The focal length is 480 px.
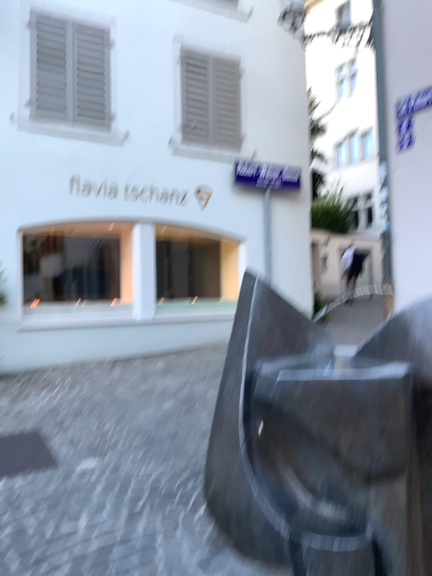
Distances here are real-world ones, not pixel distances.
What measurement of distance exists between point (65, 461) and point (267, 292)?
6.38ft

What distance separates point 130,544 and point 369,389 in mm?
1361

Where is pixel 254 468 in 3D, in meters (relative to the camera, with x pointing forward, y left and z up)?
(1.87, -0.15, -0.72)

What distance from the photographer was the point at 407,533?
1.66 metres

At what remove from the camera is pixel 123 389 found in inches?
172

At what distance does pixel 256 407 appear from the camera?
6.46 feet

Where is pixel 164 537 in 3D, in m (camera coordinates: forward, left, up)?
(2.22, 0.23, -1.18)

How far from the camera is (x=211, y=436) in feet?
6.66

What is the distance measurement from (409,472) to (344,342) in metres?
0.61

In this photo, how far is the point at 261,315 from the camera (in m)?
2.12

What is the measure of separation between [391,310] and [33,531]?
1979 mm

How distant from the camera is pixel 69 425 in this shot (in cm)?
373

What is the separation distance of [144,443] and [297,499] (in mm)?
1876

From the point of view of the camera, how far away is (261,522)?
1902 mm

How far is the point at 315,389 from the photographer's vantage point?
182cm

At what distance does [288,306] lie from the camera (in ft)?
7.29

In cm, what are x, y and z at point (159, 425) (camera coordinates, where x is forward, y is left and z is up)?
(363, 42, -108)

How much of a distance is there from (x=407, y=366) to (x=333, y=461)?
0.43 metres
